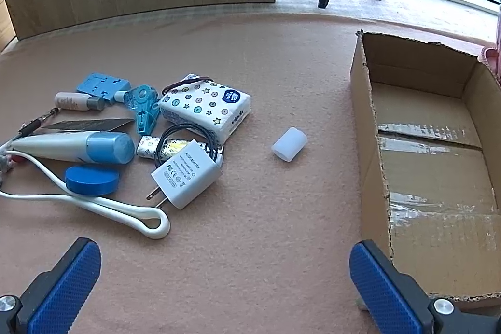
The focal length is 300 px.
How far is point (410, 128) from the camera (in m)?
0.263
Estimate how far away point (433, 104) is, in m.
0.278
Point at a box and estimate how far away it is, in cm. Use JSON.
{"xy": [450, 168], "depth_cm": 23.1}
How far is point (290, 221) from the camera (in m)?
0.228
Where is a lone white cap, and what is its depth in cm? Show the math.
Position in the image: (289, 145)
Edge pixels: (277, 157), (303, 131)
Span in the image = √((303 - 277)² + (157 - 131)²) = 37 px
Physical span ≈ 3.3 cm
Distance from the camera = focal length × physical span / span in the image = 300 × 3.3 / 37 = 26.8 cm
